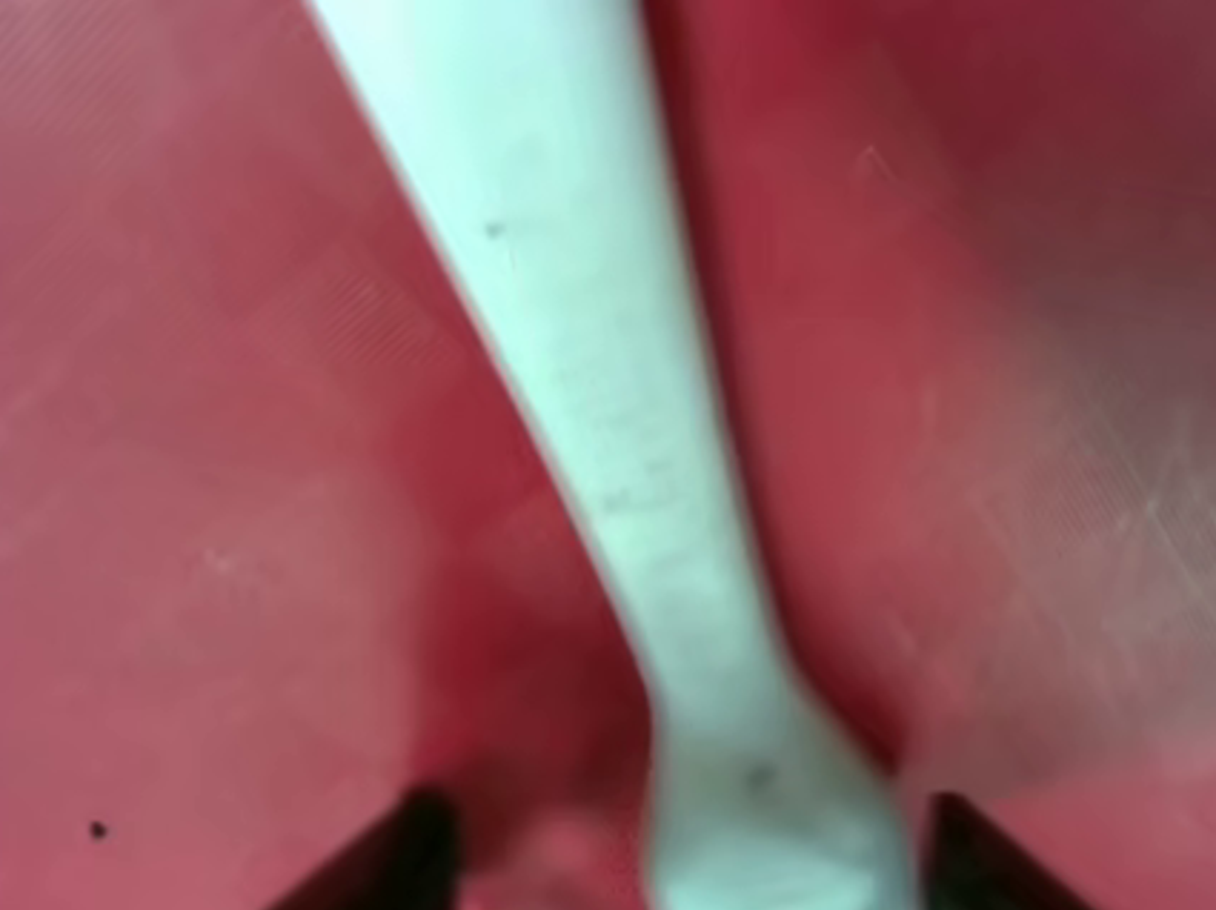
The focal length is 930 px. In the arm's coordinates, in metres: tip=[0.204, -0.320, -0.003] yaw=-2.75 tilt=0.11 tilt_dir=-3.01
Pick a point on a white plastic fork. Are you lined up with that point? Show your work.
White plastic fork: pixel (502, 81)
Spot straight below the gripper: (682, 843)
Offset right in the picture ≈ -0.013 m
Offset up in the picture ≈ 0.071 m
Picture right, in the arm's axes = (cos(yaw), sin(yaw)) = (cos(-2.75), sin(-2.75)) = (-0.924, -0.382)
Picture up, in the arm's axes = (-sin(yaw), cos(yaw)) = (0.382, -0.924)
Move = offset right * picture right + offset up * picture up = -0.013 * (-0.924, -0.382) + 0.071 * (0.382, -0.924) = (0.039, -0.061) m
Target = tip + move = (0.204, -0.320) + (0.039, -0.061) = (0.243, -0.381) m
Distance to move = sqrt(0.039^2 + (-0.061)^2) = 0.072 m
Lined up (within 0.02 m)? 0.072 >= 0.02, so no
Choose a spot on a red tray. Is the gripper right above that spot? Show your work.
Red tray: pixel (1151, 253)
Spot straight below the gripper: (682, 843)
Offset right in the picture ≈ 0.038 m
Offset up in the picture ≈ 0.059 m
Picture right, in the arm's axes = (cos(yaw), sin(yaw)) = (cos(-2.75), sin(-2.75)) = (-0.924, -0.382)
Picture up, in the arm's axes = (-sin(yaw), cos(yaw)) = (0.382, -0.924)
Move = offset right * picture right + offset up * picture up = 0.038 * (-0.924, -0.382) + 0.059 * (0.382, -0.924) = (-0.013, -0.069) m
Target = tip + move = (0.204, -0.320) + (-0.013, -0.069) = (0.191, -0.389) m
Distance to move = sqrt((-0.013)^2 + (-0.069)^2) = 0.070 m
Lined up (within 0.02 m)? 0.070 >= 0.02, so no
